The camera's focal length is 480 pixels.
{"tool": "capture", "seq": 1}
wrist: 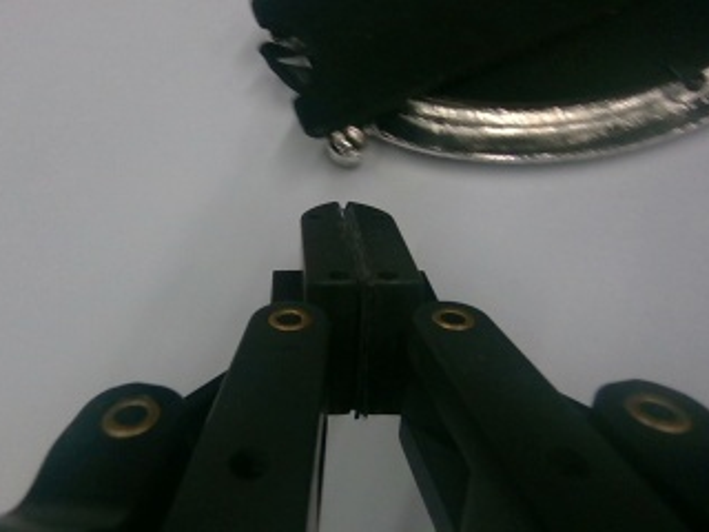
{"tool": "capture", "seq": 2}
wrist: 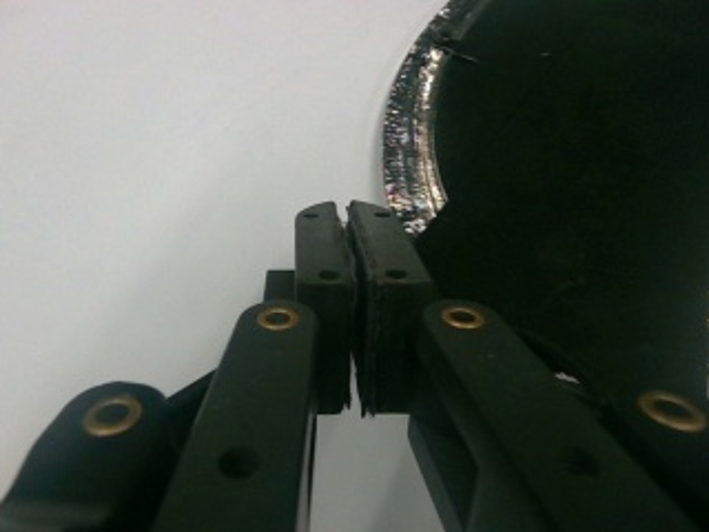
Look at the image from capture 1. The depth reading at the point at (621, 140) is 0.145 m.
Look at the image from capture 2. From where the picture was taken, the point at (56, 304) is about 0.126 m away.
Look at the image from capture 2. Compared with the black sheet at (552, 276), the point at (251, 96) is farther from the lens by 0.047 m.
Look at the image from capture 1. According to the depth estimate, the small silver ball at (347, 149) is 0.145 m from the camera.
